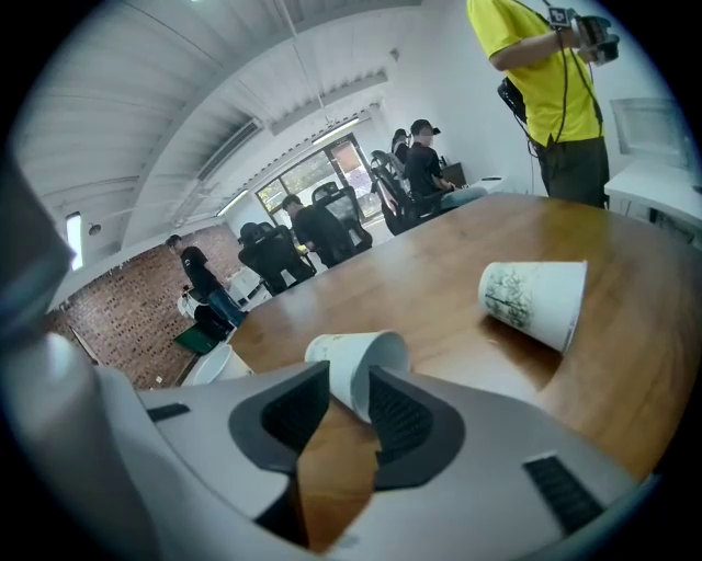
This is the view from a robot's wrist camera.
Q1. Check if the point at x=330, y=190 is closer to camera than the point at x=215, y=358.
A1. no

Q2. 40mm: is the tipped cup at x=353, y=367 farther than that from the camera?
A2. yes

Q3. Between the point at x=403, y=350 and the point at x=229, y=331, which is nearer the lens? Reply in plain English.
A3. Between the point at x=229, y=331 and the point at x=403, y=350, the one more in the foreground is the point at x=403, y=350.

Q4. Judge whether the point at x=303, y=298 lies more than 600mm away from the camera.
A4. no

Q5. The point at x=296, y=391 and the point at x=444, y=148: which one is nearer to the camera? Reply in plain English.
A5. Between the point at x=296, y=391 and the point at x=444, y=148, the one more in the foreground is the point at x=296, y=391.

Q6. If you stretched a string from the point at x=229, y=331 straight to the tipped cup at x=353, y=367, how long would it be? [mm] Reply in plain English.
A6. The straight-line distance between the point at x=229, y=331 and the tipped cup at x=353, y=367 is 3723mm.

